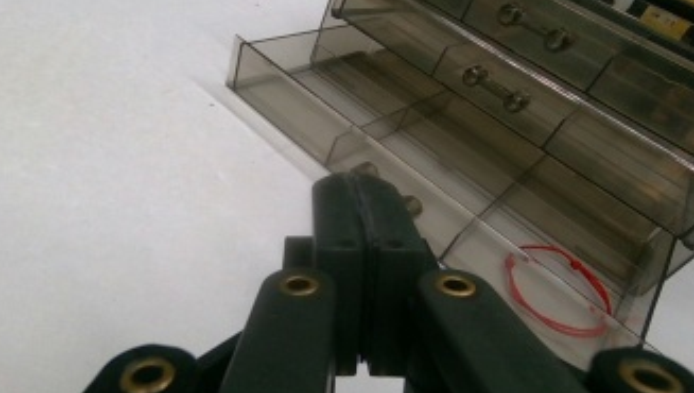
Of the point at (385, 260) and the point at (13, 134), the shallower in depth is the point at (385, 260).
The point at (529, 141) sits 9.6 inches from the camera.
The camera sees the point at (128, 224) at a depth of 6.4 inches.
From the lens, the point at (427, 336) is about 2.7 inches away.
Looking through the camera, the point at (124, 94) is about 8.6 inches away.
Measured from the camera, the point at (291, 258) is 3.3 inches away.
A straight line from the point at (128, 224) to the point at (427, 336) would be 5.2 inches long.
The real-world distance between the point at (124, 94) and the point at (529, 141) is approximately 8.1 inches.
